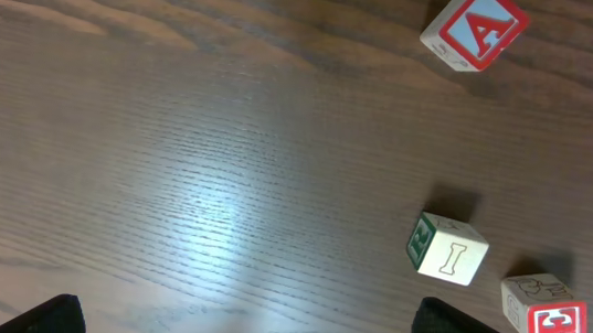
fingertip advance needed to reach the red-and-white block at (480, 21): 0.115 m
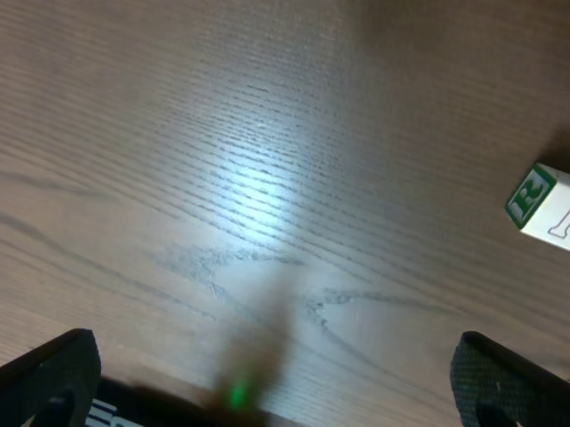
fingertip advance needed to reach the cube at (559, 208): 0.093 m
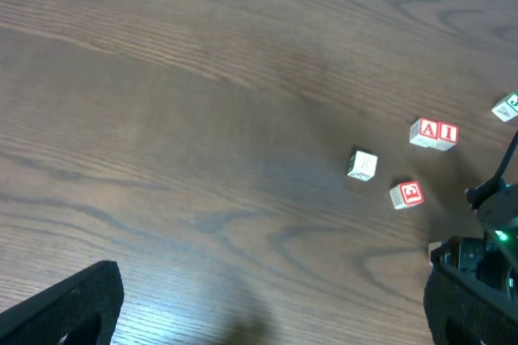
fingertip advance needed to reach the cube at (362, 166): 0.334 m
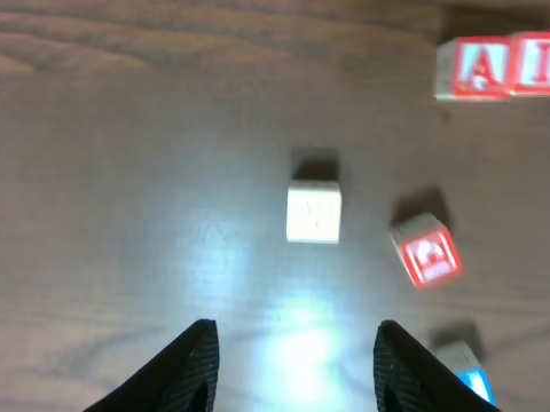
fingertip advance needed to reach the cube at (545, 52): 0.134 m
